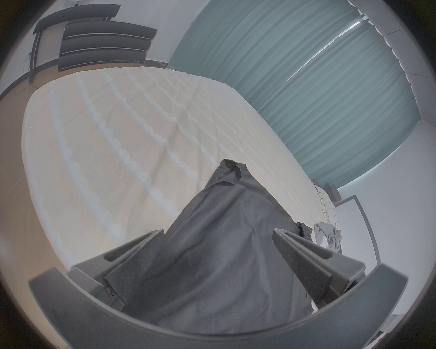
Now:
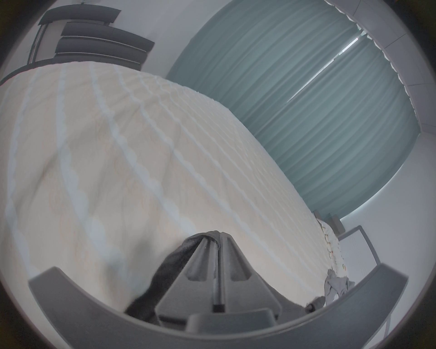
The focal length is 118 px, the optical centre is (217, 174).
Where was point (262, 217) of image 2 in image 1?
[261, 161]
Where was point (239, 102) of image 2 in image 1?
[243, 81]
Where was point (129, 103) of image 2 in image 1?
[185, 98]
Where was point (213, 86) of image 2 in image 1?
[218, 66]
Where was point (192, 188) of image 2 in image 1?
[227, 140]
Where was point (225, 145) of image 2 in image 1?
[237, 121]
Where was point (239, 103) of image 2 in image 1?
[243, 81]
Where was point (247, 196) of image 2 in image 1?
[252, 149]
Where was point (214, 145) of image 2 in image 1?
[231, 121]
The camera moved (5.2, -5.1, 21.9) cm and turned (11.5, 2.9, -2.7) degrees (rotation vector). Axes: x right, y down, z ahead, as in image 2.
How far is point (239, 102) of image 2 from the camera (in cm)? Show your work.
In image 1: (243, 81)
Lens distortion: too large to triangulate
Depth ≈ 124.2 cm
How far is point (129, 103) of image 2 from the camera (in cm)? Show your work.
In image 1: (185, 98)
Lens distortion: too large to triangulate
Depth ≈ 17.2 cm
